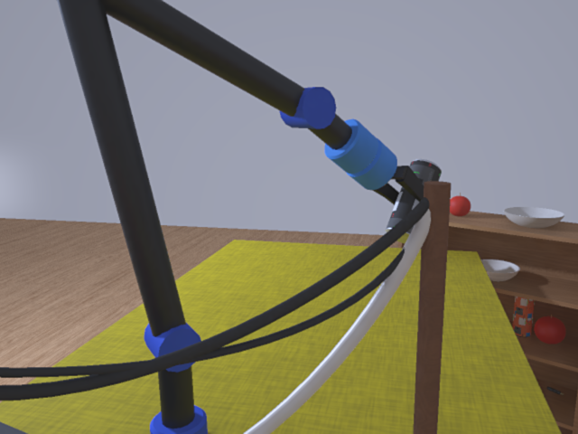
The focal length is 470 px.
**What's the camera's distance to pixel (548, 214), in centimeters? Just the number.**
132.7

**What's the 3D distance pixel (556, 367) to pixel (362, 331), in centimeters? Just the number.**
142.7

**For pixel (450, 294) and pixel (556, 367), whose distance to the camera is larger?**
pixel (556, 367)

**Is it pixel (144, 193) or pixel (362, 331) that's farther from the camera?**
pixel (144, 193)

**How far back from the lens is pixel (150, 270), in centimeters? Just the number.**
53.0

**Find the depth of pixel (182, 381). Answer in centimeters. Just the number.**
57.3

